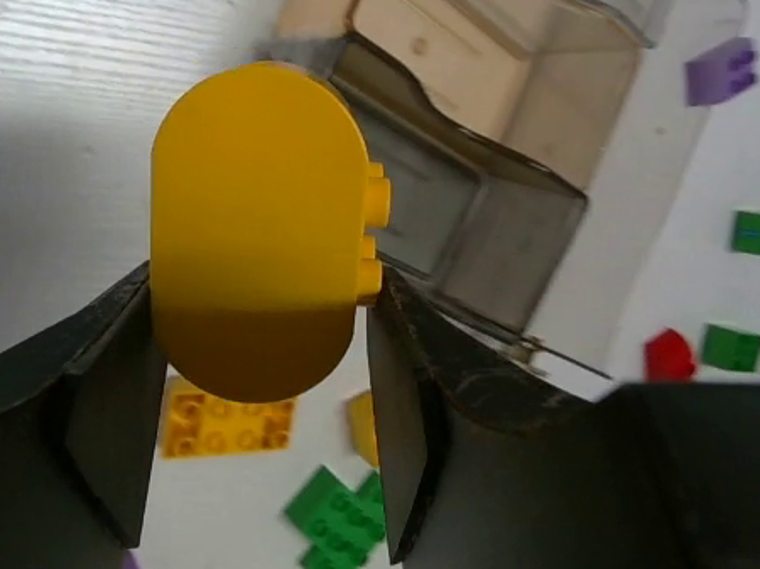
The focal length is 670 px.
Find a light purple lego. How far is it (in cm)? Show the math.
Pixel: (720, 73)
Endpoints: (688, 90), (756, 56)
Span in the image = sqrt((756 - 688)^2 + (90 - 56)^2) = 76 px
Real span: about 5.3 cm
Distance = focal length * real span / span in the image = 670 * 5.3 / 76 = 46.7 cm
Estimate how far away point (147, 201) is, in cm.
28.2
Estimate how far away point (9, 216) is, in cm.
25.6
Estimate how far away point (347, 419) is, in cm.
35.5
